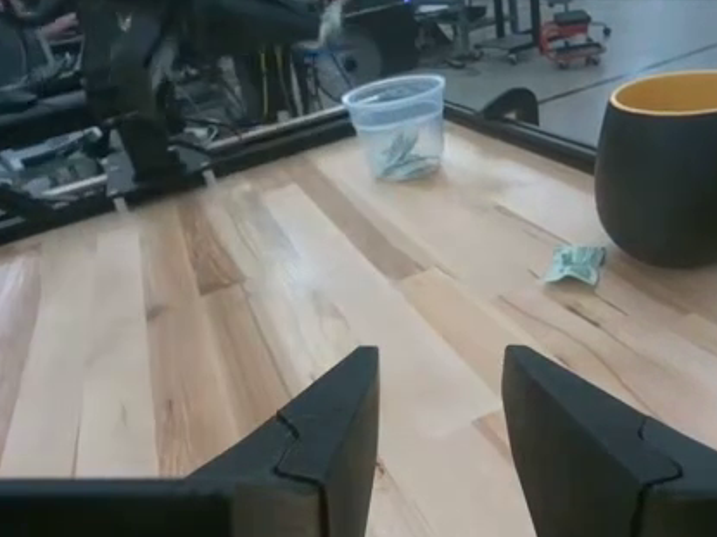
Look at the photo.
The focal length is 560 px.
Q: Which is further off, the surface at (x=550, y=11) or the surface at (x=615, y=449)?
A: The surface at (x=550, y=11) is deeper.
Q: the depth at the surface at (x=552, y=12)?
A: I'd estimate 384.3 cm.
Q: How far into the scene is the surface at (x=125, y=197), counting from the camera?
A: That's 68.2 cm.
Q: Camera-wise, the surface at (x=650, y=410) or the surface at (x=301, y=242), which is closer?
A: Should be the surface at (x=650, y=410).
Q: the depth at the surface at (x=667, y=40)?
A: About 365.2 cm.
